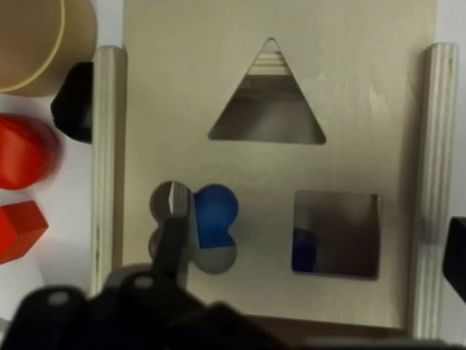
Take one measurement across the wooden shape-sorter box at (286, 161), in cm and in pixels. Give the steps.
Real size ~ 12.6 cm
Opposite edges: (94, 158), (449, 165)
Size in the image = sqrt((449 - 94)**2 + (165 - 158)**2) = 355 px
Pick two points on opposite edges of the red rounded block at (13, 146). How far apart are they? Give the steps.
Real size ~ 5.0 cm
Opposite edges: (10, 189), (16, 115)
Size in the image = sqrt((16 - 10)**2 + (189 - 115)**2) = 74 px
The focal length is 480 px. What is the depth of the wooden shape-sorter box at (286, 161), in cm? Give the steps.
Depth = focal length * real size / size in the image = 480 * 12.6 / 355 = 17.0 cm
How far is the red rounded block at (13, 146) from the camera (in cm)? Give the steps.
Depth = focal length * real size / size in the image = 480 * 5.0 / 74 = 32.4 cm
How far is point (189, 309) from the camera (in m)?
0.101
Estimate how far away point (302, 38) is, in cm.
17.4
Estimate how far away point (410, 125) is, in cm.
16.9
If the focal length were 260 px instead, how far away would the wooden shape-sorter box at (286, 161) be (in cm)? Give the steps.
Depth = focal length * real size / size in the image = 260 * 12.6 / 355 = 9.2 cm
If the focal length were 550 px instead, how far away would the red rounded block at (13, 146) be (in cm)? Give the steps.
Depth = focal length * real size / size in the image = 550 * 5.0 / 74 = 37.2 cm
